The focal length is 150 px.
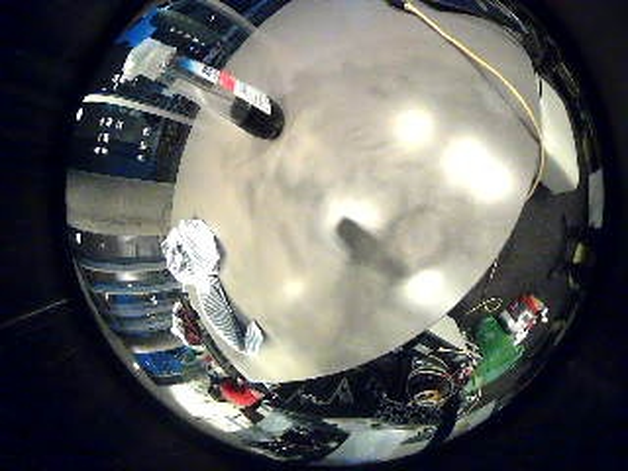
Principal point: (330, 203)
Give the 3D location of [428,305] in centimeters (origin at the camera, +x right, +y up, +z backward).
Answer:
(8.6, -10.0, -10.0)

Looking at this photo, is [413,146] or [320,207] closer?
[413,146]

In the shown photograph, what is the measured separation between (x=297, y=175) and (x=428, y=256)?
158 mm

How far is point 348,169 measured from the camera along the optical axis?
144mm

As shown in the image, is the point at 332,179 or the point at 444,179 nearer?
the point at 444,179

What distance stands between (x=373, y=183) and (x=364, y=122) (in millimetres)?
64

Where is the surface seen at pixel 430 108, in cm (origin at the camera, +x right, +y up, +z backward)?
(9.3, 8.4, -11.3)

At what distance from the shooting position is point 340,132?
0.15m

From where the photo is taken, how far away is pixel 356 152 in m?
0.14

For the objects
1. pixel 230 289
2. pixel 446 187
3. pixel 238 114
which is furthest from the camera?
pixel 230 289

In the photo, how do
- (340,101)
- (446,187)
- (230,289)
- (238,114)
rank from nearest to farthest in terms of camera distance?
(446,187) < (238,114) < (340,101) < (230,289)

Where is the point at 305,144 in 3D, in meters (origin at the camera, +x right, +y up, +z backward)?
(-0.035, 0.062, -0.169)

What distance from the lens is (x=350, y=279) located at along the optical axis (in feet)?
0.44

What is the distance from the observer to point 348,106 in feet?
0.49

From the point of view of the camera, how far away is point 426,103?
0.12m

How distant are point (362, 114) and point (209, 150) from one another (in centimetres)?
41.2

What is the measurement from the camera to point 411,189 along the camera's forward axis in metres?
0.12

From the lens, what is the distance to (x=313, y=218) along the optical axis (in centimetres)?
15.6

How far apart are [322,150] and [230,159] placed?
0.686 feet

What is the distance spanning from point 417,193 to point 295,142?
148mm

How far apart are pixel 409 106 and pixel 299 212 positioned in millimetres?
161

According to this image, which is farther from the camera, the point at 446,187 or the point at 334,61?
the point at 334,61

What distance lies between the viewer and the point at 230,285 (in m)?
0.23
